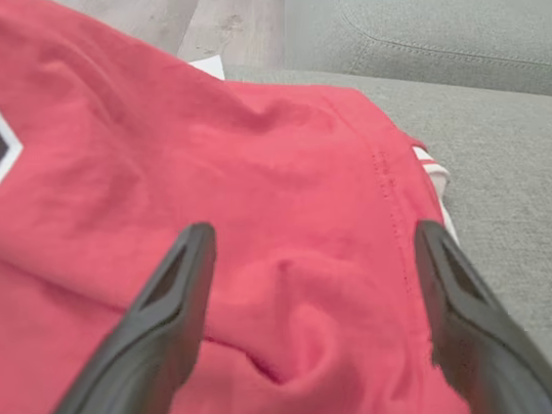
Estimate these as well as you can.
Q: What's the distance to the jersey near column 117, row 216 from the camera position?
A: Approximately 12.9 centimetres
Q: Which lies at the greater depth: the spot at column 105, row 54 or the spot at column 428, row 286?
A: The spot at column 105, row 54
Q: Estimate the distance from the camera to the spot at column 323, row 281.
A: Approximately 14.7 centimetres
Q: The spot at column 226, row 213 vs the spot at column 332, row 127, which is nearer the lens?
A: The spot at column 226, row 213
